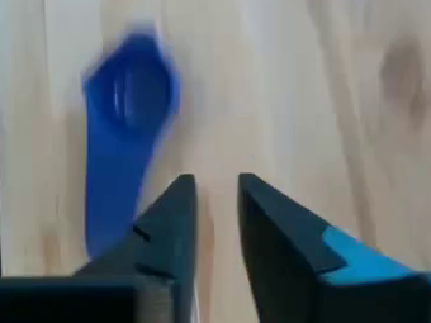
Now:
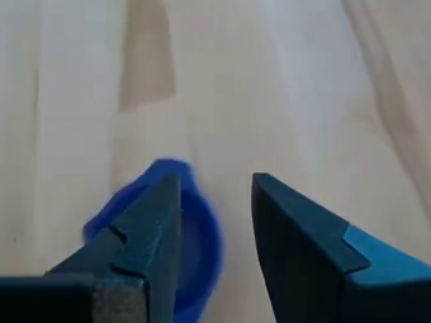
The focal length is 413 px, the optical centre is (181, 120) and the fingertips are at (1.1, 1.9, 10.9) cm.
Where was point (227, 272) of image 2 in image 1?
[185, 108]
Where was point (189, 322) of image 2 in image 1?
[153, 136]
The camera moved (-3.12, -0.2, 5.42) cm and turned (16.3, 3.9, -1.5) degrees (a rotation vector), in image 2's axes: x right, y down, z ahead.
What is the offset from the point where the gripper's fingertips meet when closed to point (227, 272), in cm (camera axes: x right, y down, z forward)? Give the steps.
In image 1: (185, 108)
Lens distortion: small
Without the rotation = (185, 108) rotated by (-16.3, -3.9, 1.5) degrees = (155, 228)
Shift in x = 155 - 227 = -72 px
Pixels from centre = 155 - 181 = -26 px
Depth = (focal length × move right - pixels from centre × move ahead) / shift = (413 × (-3.12) - (-26) × 5.42) / (-72) = (-1288.56 - (-140.92)) / (-72) = -1147.64 / (-72) = 15.9 cm
Right of the camera = (x - centre x) × depth / focal length = (227 - 181) × 15.9 / 413 = 1.8 cm
Down from the camera = (y - centre y) × depth / focal length = (272 - 120) × 15.9 / 413 = 5.9 cm
From the fingertips = (right, down, depth) - fingertips = (1.8, 5.9, 15.9) - (1.1, 1.9, 10.9) = (0.7, 4.0, 5.0) cm
Between the fingers? no
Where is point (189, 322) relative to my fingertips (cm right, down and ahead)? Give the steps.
In image 1: (153, 136)
Lens distortion: small
Without the rotation = (153, 136) rotated by (-16.3, -3.9, 1.5) degrees = (120, 258)
Shift in x = 120 - 189 = -69 px
Pixels from centre = 120 - 181 = -61 px
Depth = (focal length × move right - pixels from centre × move ahead) / shift = (413 × (-3.12) - (-61) × 5.42) / (-69) = (-1288.56 - (-330.62)) / (-69) = -957.94 / (-69) = 13.9 cm
Right of the camera = (x - centre x) × depth / focal length = (189 - 181) × 13.9 / 413 = 0.3 cm
Down from the camera = (y - centre y) × depth / focal length = (322 - 120) × 13.9 / 413 = 6.8 cm
From the fingertips = (right, down, depth) - fingertips = (0.3, 6.8, 13.9) - (1.1, 1.9, 10.9) = (-0.8, 4.9, 3.0) cm
Between the fingers? no
